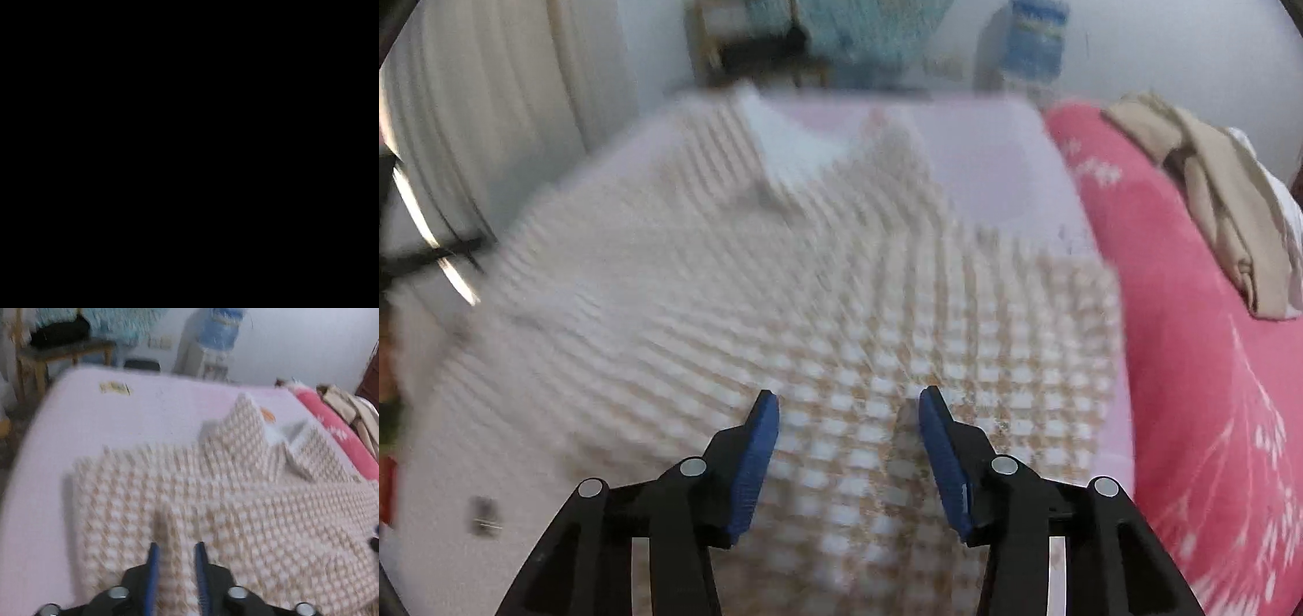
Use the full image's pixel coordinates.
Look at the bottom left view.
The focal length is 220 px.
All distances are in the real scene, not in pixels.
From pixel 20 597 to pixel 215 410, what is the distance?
1.246ft

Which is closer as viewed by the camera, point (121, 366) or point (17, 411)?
point (17, 411)

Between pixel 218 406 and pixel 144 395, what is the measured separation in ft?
0.446

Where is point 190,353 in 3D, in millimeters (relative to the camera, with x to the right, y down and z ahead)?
(17, -814, 1540)

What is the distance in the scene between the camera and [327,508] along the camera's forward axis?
0.709 feet

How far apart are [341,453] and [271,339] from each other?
1.519 m

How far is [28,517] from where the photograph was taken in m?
0.155

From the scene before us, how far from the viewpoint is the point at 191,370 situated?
5.136 feet

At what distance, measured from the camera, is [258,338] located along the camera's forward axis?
1.499 metres

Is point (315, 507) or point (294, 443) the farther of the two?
point (294, 443)

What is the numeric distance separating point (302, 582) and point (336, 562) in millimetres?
47

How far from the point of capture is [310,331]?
154.7cm

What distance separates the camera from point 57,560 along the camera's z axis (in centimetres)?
13.7

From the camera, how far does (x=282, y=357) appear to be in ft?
5.485

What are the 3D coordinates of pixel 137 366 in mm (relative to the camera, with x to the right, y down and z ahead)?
(-312, -613, 1303)

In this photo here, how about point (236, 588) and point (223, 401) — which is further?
point (223, 401)

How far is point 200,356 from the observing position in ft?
4.729

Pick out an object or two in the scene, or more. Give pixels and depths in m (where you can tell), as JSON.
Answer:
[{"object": "wooden chair", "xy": [41, 355], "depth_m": 0.674}, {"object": "large beige-and-white checked knit garment", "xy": [210, 499]}, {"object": "water dispenser", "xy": [216, 335]}, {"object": "pale pink bed", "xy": [85, 407], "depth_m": 0.296}]
